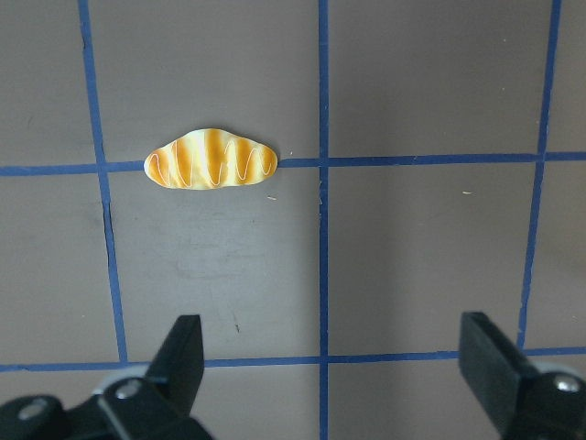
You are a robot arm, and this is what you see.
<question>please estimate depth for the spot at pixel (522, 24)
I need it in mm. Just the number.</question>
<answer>440</answer>
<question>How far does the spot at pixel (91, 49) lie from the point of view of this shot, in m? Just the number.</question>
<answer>0.436</answer>
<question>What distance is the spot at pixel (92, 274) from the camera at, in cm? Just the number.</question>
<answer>49.1</answer>
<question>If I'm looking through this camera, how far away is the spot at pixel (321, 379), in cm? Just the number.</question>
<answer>53.0</answer>
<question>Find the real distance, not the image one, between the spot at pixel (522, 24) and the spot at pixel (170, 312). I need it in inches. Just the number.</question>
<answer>19.5</answer>
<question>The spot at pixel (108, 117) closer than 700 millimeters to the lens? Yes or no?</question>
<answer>Yes</answer>
